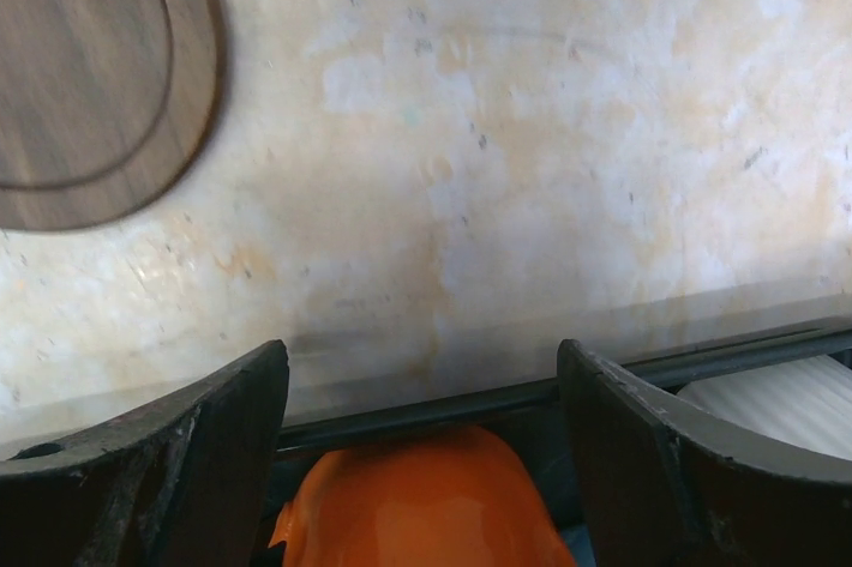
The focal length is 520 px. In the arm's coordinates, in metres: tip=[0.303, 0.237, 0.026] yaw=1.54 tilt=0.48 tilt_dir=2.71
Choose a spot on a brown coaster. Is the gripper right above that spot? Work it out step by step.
Brown coaster: pixel (77, 74)
Where the gripper would land: (414, 332)
Offset right in the picture ≈ -0.074 m
Offset up in the picture ≈ 0.075 m
Picture right, in the arm's axes = (cos(yaw), sin(yaw)) = (cos(1.54), sin(1.54)) = (0.031, 1.000)
Picture up, in the arm's axes = (-sin(yaw), cos(yaw)) = (-1.000, 0.031)
Move = offset right × picture right + offset up × picture up = -0.074 × (0.031, 1.000) + 0.075 × (-1.000, 0.031) = (-0.077, -0.072) m
Target = tip + move = (0.303, 0.237) + (-0.077, -0.072) = (0.226, 0.165) m
Distance to move = √((-0.077)² + (-0.072)²) = 0.105 m
Lined up (within 0.02 m)? 0.105 ≥ 0.02, so no
